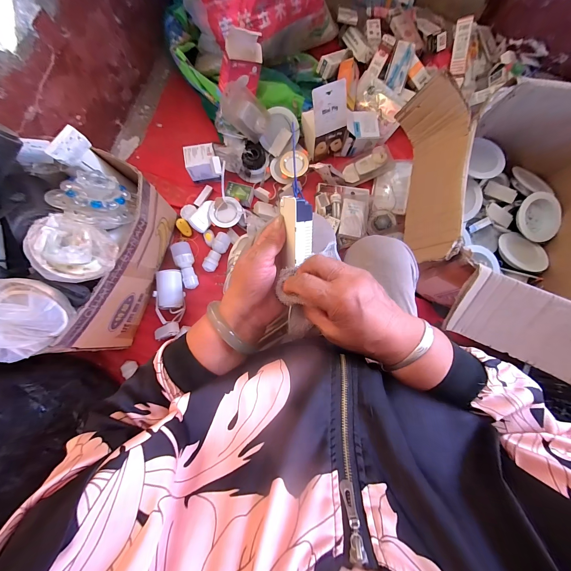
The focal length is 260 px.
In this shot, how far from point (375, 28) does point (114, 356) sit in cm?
143.6

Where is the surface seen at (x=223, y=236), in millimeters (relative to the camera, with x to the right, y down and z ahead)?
(-197, -156, 834)

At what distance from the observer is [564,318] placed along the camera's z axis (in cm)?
51.4

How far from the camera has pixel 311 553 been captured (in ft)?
0.452

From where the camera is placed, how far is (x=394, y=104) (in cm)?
90.7

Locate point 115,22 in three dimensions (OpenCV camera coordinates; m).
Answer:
(-0.482, -0.744, 0.744)

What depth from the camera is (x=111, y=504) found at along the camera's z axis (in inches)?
5.89

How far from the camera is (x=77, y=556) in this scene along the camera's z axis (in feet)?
0.432

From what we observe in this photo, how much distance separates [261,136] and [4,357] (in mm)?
853

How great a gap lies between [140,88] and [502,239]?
1257 mm

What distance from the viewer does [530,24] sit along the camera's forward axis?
96.1 cm

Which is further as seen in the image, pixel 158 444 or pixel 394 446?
pixel 394 446

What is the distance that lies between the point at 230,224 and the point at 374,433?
29.10 inches

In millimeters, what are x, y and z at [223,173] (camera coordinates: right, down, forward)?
(-187, -337, 789)

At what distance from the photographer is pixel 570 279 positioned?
65.3 centimetres

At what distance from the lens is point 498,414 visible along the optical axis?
0.776 ft

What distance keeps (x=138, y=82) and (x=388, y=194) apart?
3.042ft

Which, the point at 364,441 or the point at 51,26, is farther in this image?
the point at 51,26

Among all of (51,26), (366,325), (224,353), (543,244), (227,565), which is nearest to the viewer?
(227,565)

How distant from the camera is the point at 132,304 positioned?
2.367 feet

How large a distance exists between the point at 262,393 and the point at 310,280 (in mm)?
111

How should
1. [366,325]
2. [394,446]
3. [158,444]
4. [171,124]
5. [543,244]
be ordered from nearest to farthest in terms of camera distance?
1. [158,444]
2. [394,446]
3. [366,325]
4. [543,244]
5. [171,124]

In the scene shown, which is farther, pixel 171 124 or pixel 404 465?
pixel 171 124
